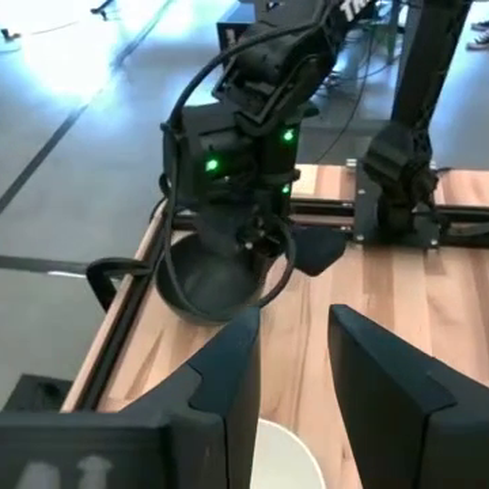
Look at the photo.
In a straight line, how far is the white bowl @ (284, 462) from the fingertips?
roughly 37.2 centimetres
